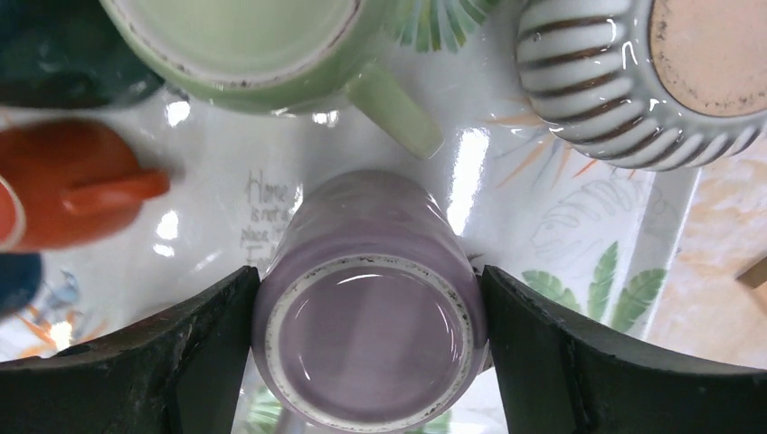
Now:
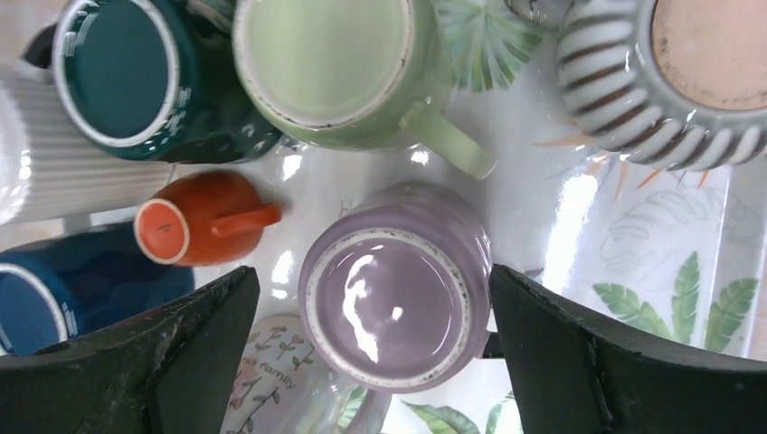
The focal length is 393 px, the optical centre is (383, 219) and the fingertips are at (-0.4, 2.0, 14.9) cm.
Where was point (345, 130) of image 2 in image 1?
[269, 92]
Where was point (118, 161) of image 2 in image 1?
out of view
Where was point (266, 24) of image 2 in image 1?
out of view
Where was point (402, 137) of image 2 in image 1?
[338, 102]
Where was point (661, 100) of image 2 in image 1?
[644, 95]
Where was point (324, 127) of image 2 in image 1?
[236, 86]
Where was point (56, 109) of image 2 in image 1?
out of view
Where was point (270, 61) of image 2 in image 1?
out of view
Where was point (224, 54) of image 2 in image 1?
out of view
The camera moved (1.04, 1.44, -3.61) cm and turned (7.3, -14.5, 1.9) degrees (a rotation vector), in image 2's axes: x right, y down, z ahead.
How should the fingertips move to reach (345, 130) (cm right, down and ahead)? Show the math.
Same point in image 1: (269, 92)
Lens distortion: small
Without the rotation = (269, 92) rotated by (-7.3, 14.5, -1.9) degrees = (370, 151)
Parallax in x = 370 - 345 = 25 px
Pixels from centre = 370 - 383 = -13 px
Depth = (focal length · move right - pixels from centre · move ahead) / parallax = (393 · 1.04 - (-13) · (-3.61)) / 25 = (408.72 - 46.93) / 25 = 361.79 / 25 = 14.5 cm
Right of the camera = (x - centre x) · depth / focal length = (345 - 383) · 14.5 / 393 = -1.4 cm
Down from the camera = (y - centre y) · depth / focal length = (130 - 219) · 14.5 / 393 = -3.3 cm
Offset = (right, down, depth) - fingertips = (-1.4, -3.3, 14.5) - (-0.4, 2.0, 14.9) = (-1.0, -5.3, -0.4) cm
If I closed now, would that point be between the fingertips? no
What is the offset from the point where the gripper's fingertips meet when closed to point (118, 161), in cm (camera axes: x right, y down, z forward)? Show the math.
Same point in image 1: out of view, so can't triangulate
Estimated depth ≈ 23.0 cm
Right of the camera ≈ -15.7 cm
Down from the camera ≈ -3.5 cm
Offset = (right, down, depth) - fingertips = (-15.7, -3.5, 23.0) - (-0.4, 2.0, 14.9) = (-15.3, -5.5, 8.1) cm
If I closed now, would that point be between the fingertips? no
